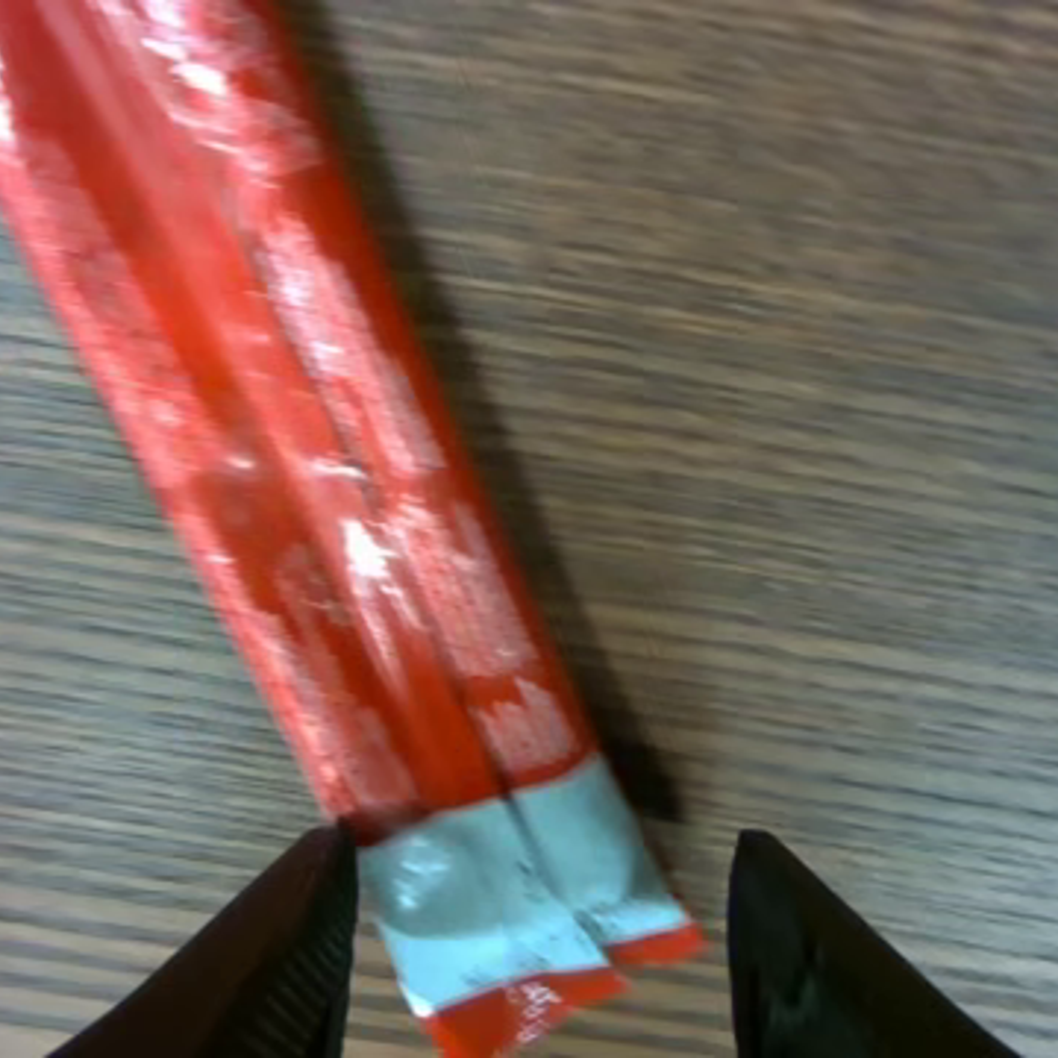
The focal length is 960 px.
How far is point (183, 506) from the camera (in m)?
0.09
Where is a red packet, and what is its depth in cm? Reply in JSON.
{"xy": [127, 104], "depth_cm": 7.9}
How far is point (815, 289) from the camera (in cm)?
8.7
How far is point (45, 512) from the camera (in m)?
0.10
